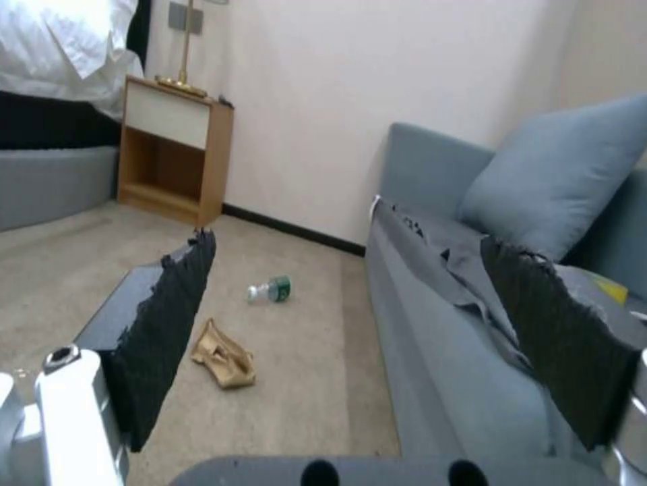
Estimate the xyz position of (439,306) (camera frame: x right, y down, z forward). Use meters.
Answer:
(0.196, 0.079, 0.556)

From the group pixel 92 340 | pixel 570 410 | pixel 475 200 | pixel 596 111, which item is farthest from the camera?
pixel 475 200

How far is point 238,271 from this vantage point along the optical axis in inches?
48.99

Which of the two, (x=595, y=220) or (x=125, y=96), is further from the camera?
(x=125, y=96)

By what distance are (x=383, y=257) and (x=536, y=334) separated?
3.243ft

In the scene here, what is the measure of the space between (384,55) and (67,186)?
4.824 feet

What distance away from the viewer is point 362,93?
1.728m

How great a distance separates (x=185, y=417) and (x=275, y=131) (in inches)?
53.22

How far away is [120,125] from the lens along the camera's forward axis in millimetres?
1519

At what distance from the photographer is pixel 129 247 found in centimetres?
115.4

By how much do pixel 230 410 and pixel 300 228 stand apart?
1.219 metres

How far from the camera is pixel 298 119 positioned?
1.762m

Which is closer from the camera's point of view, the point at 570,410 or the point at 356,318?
the point at 570,410

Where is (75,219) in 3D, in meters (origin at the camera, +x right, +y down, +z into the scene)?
(-0.938, -0.070, 1.232)

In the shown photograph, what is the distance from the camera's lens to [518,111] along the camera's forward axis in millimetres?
1700

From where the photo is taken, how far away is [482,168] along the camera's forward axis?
1589mm

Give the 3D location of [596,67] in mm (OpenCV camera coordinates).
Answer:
(1186, -578, 1423)

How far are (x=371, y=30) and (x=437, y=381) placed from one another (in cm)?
153.4

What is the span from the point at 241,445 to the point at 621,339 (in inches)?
24.90

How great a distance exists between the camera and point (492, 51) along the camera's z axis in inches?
65.66

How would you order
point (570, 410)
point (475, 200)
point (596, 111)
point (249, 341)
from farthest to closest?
point (475, 200), point (596, 111), point (249, 341), point (570, 410)

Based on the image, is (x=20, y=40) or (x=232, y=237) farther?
(x=232, y=237)

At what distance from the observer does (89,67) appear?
3.783 ft
